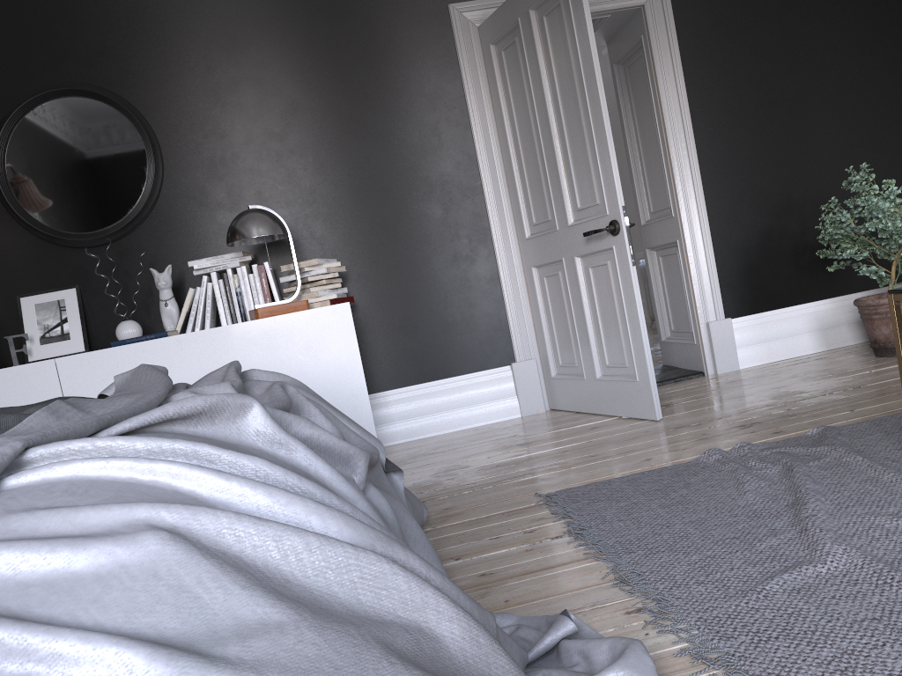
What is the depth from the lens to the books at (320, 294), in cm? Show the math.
Edges: (299, 296), (347, 291)
Physical size across the view: about 27.3 cm
Size in the image = sqrt((347 - 299)^2 + (296 - 291)^2) = 48 px
Focal length: about 780 px
Depth = focal length * physical size / size in the image = 780 * 27.3 / 48 = 443.6 cm
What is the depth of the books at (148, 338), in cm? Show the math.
Edges: (110, 344), (176, 331)
Physical size across the view: about 34.2 cm
Size in the image = sqrt((176 - 110)^2 + (344 - 331)^2) = 67 px
Depth = focal length * physical size / size in the image = 780 * 34.2 / 67 = 398.1 cm
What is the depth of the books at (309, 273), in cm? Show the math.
Edges: (280, 282), (344, 267)
Physical size across the view: about 37.1 cm
Size in the image = sqrt((344 - 280)^2 + (282 - 267)^2) = 66 px
Depth = focal length * physical size / size in the image = 780 * 37.1 / 66 = 438.5 cm
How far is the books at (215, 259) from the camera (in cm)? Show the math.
Edges: (187, 265), (251, 254)
Physical size across the view: about 35.8 cm
Size in the image = sqrt((251 - 187)^2 + (265 - 254)^2) = 65 px
Depth = focal length * physical size / size in the image = 780 * 35.8 / 65 = 429.6 cm
